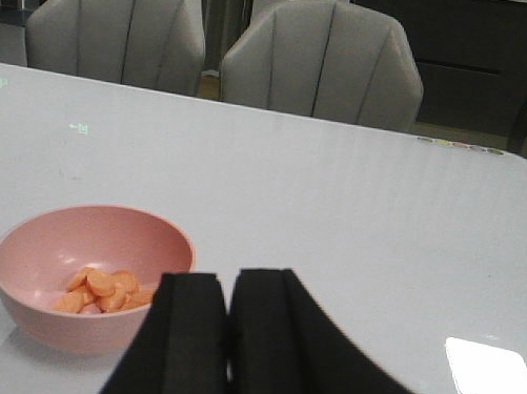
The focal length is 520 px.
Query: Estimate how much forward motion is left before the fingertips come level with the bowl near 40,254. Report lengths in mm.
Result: roughly 238 mm
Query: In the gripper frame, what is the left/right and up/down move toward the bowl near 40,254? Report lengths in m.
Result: left 0.134 m, then down 0.123 m
